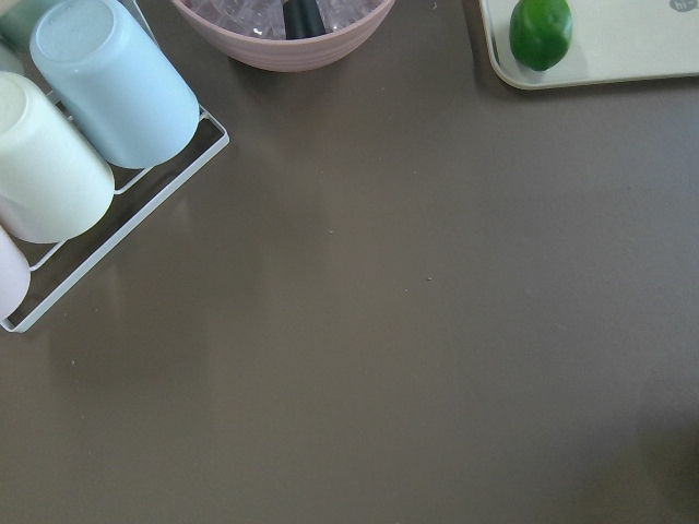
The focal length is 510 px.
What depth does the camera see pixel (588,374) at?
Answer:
Estimated at 0.414 m.
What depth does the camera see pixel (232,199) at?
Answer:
Estimated at 0.423 m.
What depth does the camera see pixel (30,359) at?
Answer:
Estimated at 0.390 m.
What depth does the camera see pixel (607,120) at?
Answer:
Estimated at 0.458 m.
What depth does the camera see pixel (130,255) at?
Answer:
Estimated at 0.409 m.
